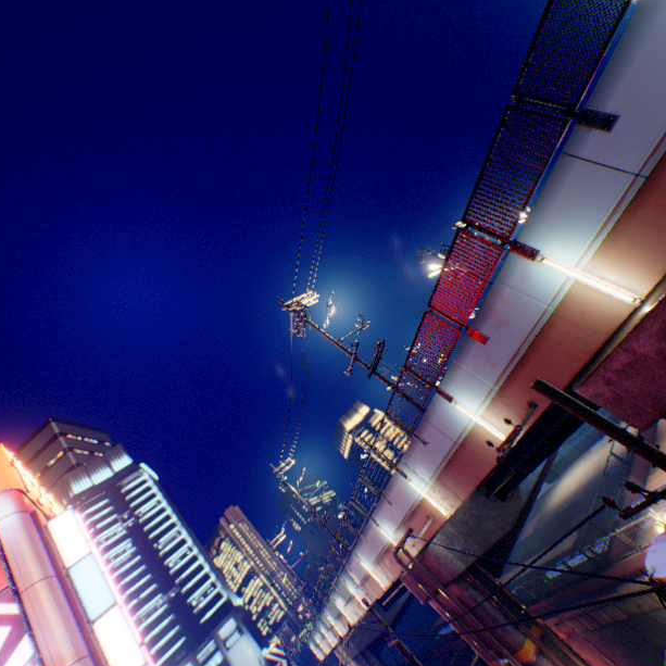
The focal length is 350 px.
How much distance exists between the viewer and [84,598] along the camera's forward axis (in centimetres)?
1939

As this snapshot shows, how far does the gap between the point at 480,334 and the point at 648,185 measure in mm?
4361

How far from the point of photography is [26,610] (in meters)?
17.4

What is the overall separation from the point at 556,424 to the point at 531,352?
536 cm

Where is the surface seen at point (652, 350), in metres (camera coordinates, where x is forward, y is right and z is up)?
(6.01, 5.57, -0.30)

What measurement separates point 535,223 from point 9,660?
2609 centimetres

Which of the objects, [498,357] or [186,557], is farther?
[186,557]

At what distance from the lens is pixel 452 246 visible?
846 cm

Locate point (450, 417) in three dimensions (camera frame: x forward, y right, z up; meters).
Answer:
(11.03, 3.73, -2.68)

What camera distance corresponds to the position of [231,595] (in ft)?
202

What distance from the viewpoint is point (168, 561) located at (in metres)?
64.1

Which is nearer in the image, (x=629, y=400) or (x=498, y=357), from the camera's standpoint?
(x=629, y=400)

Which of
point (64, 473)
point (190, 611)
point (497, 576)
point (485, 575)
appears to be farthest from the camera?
point (64, 473)

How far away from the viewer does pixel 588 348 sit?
7463 mm

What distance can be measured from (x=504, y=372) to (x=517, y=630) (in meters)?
10.6

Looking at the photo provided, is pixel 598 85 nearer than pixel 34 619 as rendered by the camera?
Yes

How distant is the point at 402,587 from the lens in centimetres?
2613

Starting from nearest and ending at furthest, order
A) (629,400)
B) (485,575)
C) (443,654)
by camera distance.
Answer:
(629,400)
(485,575)
(443,654)

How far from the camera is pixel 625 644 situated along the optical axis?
20.4 meters

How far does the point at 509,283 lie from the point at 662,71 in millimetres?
4099

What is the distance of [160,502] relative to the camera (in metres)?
71.1

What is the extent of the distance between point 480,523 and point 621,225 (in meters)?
13.2

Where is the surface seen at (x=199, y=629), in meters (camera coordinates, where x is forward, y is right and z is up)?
(57.84, -21.80, -48.49)
